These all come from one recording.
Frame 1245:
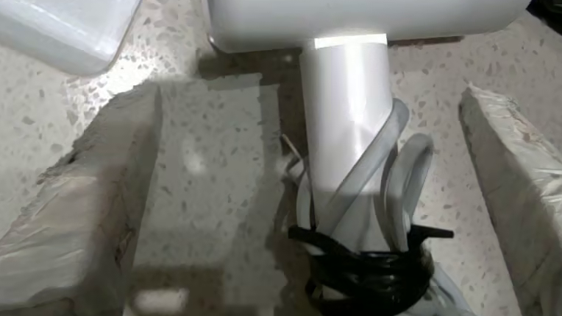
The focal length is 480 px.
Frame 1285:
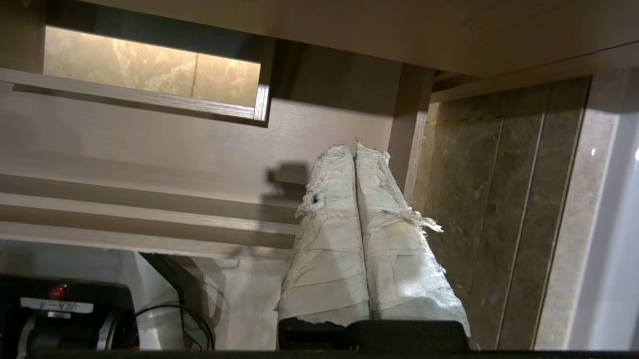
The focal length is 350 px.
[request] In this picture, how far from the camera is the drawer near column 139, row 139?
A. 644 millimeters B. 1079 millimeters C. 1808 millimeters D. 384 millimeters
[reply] A
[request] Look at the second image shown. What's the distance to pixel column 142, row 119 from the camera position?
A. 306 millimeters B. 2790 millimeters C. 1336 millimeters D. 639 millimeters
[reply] D
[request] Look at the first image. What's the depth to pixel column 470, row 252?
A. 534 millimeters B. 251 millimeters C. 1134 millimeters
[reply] B
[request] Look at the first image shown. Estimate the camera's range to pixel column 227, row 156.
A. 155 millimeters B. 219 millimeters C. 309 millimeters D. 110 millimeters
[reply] B
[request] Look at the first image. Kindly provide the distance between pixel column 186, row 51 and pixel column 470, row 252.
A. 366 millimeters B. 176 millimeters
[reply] B
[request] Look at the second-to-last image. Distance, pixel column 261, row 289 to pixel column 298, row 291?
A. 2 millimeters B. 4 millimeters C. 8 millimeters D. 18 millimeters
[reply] D
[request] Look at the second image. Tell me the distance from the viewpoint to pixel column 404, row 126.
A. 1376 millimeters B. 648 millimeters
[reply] B
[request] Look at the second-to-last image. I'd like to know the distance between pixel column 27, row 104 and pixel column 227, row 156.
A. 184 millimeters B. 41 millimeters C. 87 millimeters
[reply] C
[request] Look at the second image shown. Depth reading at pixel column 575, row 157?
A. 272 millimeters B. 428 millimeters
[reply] B
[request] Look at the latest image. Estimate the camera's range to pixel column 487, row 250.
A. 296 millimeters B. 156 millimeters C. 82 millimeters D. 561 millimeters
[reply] D
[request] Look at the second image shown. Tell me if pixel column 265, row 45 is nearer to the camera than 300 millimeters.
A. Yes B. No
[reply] B
